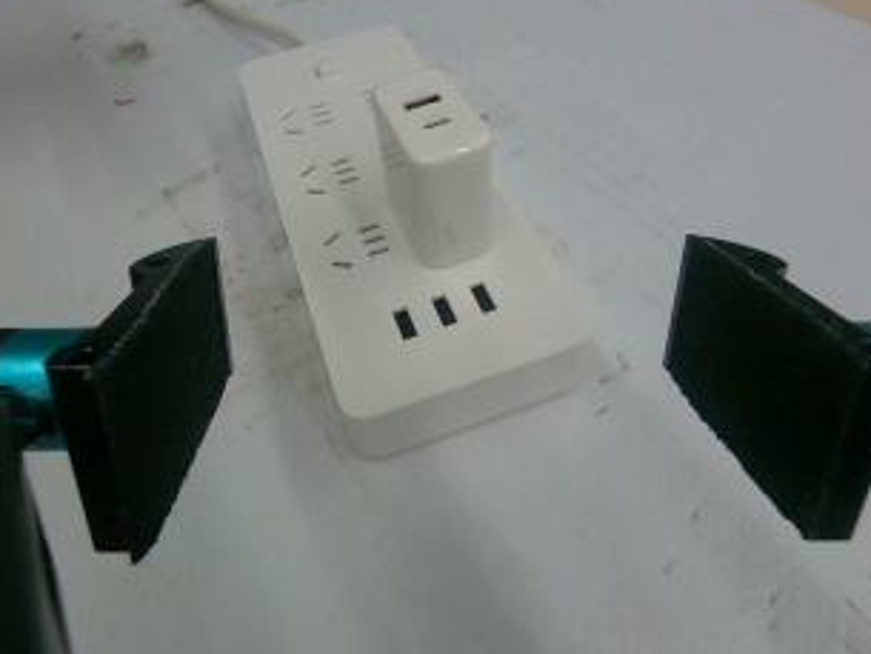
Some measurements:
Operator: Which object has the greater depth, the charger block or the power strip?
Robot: power strip
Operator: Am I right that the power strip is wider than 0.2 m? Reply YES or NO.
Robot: NO
